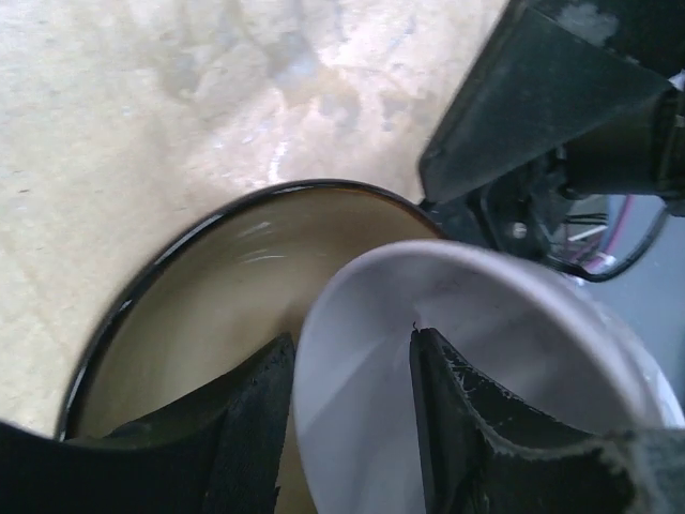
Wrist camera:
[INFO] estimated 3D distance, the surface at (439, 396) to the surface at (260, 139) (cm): 11.8
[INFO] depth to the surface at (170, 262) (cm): 16.0
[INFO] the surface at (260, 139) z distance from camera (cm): 17.8
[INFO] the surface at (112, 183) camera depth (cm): 15.0
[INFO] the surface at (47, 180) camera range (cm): 14.1
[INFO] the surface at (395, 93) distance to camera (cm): 21.5
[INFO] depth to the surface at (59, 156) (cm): 14.2
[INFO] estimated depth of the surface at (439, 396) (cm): 10.9
